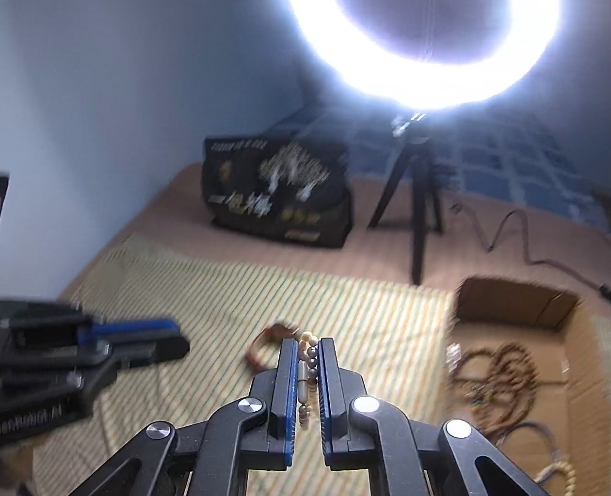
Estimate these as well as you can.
The distance from the camera to the point at column 274, row 392 is 0.082m.
The point at column 203, row 328 and the point at column 297, row 231 are 0.184m apart.
From the viewpoint of this photo, the point at column 470, row 163 is 0.621m away.
Looking at the point at column 530, row 461 and the point at column 203, row 328, what sits nearer the lens is the point at column 530, row 461.
